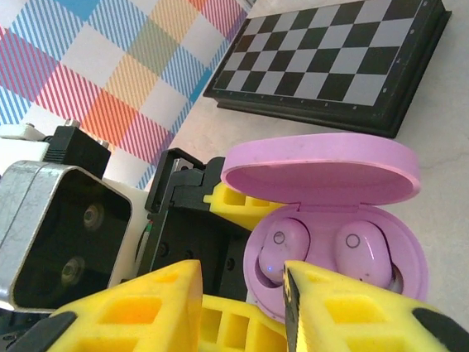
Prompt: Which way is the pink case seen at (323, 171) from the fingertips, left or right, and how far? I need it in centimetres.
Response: right: 2.4

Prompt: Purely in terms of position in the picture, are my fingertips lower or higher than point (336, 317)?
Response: higher

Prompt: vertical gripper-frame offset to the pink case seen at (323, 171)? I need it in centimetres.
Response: up: 2.5

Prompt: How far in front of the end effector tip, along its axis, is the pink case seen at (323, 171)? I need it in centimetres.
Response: 1.7

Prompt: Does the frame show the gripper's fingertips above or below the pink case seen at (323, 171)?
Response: below

